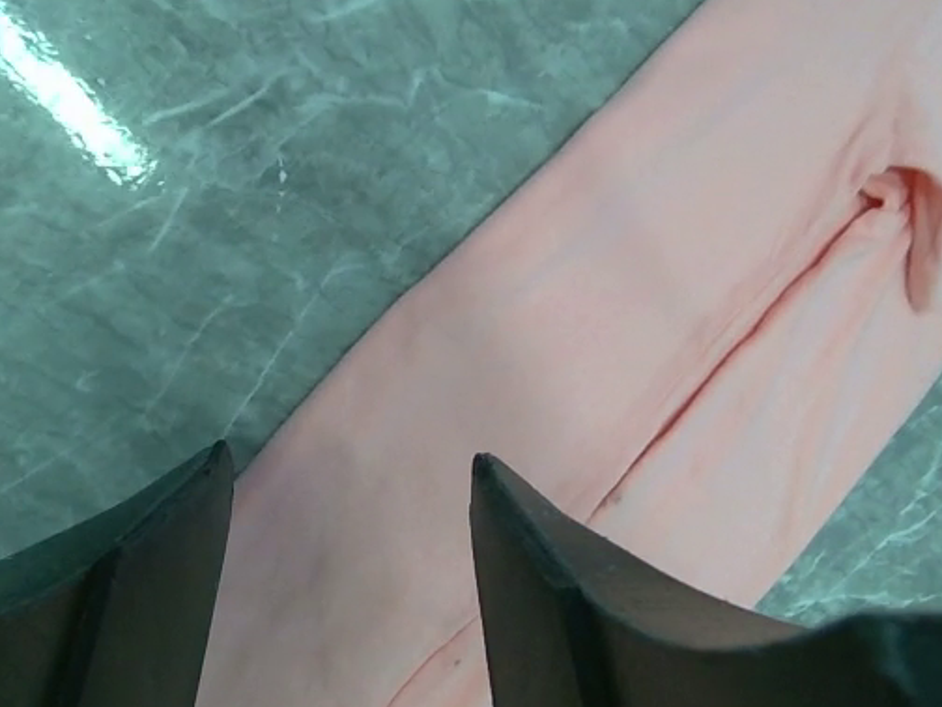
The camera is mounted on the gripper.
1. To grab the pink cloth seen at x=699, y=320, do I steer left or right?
In the photo, the pink cloth is found to the right of the gripper.
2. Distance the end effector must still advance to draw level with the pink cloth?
To be level with the pink cloth, the gripper must still advance 12.3 centimeters.
